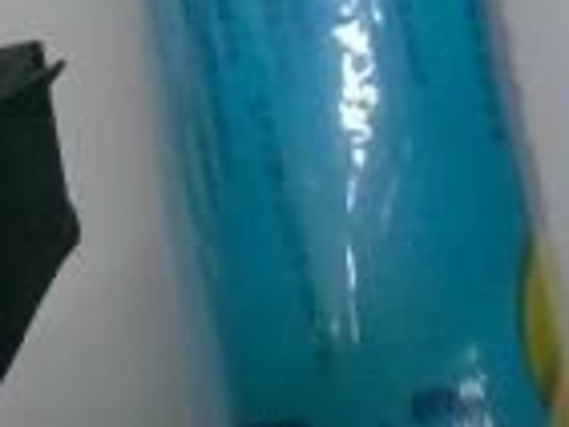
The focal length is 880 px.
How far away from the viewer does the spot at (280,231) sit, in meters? 0.115 meters
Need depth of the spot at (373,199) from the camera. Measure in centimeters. 11.4 centimeters
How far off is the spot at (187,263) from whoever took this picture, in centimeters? 12.4 centimeters
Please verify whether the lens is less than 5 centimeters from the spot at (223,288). no
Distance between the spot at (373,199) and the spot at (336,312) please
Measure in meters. 0.015 meters
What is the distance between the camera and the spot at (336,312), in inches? 4.4 inches
